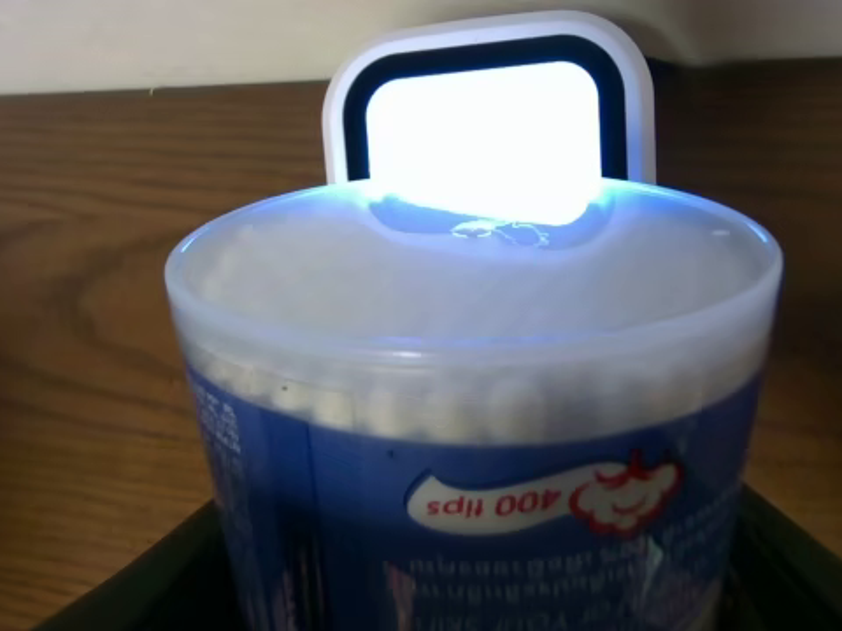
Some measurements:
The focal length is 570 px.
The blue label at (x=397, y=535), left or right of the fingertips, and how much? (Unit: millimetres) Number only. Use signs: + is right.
-6

